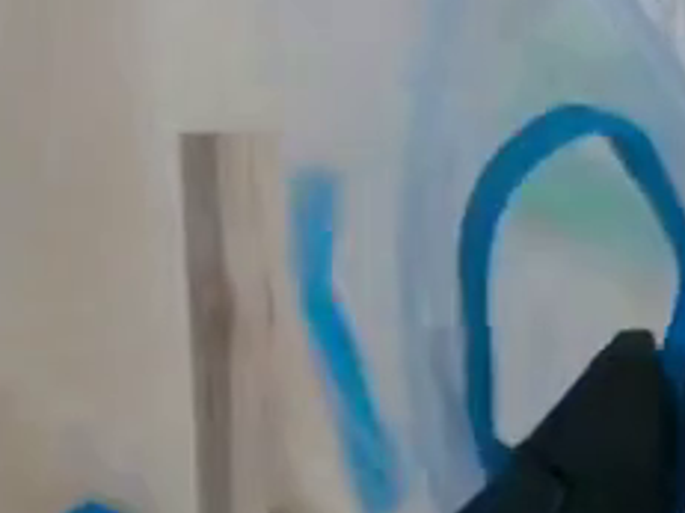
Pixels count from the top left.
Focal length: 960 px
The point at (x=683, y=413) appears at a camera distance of 9.2 cm.
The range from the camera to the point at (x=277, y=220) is 27.3 cm.
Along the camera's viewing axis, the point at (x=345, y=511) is 26.1 cm out.
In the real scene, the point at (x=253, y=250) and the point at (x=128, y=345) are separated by 3.9 cm, point to point.
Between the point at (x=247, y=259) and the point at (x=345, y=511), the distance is 7.1 cm.
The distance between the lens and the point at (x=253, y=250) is 27.0 cm.
